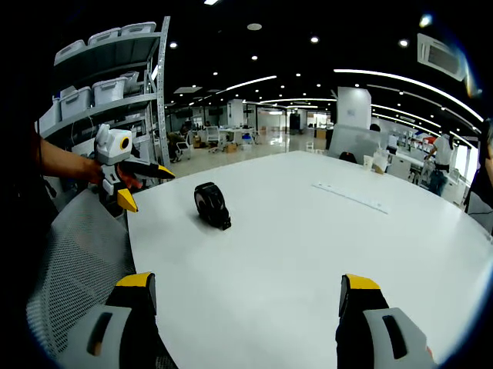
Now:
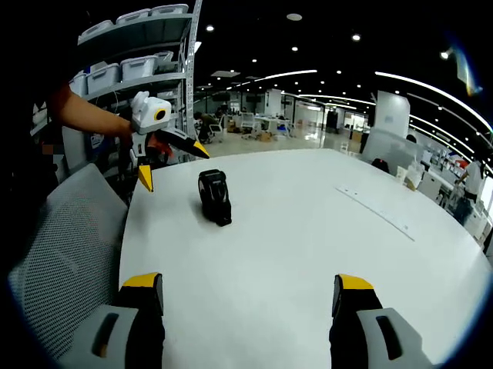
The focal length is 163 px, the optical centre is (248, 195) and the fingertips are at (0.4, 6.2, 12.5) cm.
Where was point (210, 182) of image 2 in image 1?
[209, 193]
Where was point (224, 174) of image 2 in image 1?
[216, 186]
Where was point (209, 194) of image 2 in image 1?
[208, 204]
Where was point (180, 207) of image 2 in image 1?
[180, 220]
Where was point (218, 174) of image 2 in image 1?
[213, 186]
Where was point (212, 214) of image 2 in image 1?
[214, 221]
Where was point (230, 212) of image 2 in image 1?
[228, 216]
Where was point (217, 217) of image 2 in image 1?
[218, 222]
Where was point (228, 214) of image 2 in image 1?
[227, 218]
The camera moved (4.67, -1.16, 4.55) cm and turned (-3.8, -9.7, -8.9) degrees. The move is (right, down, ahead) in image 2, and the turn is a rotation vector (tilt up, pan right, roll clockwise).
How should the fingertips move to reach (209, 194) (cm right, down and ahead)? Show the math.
Match in image 1: (208, 204)
Lens distortion: small
Without the rotation = (208, 204) rotated by (3.8, 9.7, 8.9) degrees = (236, 189)
Shift in x = 236 - 209 = 27 px
Pixels from centre = 236 - 248 = -12 px
Depth = (focal length * move right - pixels from centre * move ahead) / shift = (163 * 4.67 - (-12) * 4.55) / 27 = (761.21 - (-54.6)) / 27 = 815.81 / 27 = 30.2 cm
Right of the camera ≈ -7.5 cm
Down from the camera ≈ -0.2 cm
Offset = (right, down, depth) - fingertips = (-7.5, -0.2, 30.2) - (0.4, 6.2, 12.5) = (-7.9, -6.4, 17.7) cm
Between the fingers? no
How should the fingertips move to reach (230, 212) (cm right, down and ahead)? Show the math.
Match in image 1: (228, 216)
Lens distortion: small
Without the rotation = (228, 216) rotated by (3.8, 9.7, 8.9) degrees = (254, 204)
Shift in x = 254 - 230 = 24 px
Pixels from centre = 254 - 248 = 6 px
Depth = (focal length * move right - pixels from centre * move ahead) / shift = (163 * 4.67 - 6 * 4.55) / 24 = (761.21 - 27.3) / 24 = 733.91 / 24 = 30.6 cm
Right of the camera ≈ -3.5 cm
Down from the camera ≈ 3.0 cm
Offset = (right, down, depth) - fingertips = (-3.5, 3.0, 30.6) - (0.4, 6.2, 12.5) = (-3.9, -3.2, 18.1) cm
Between the fingers? no
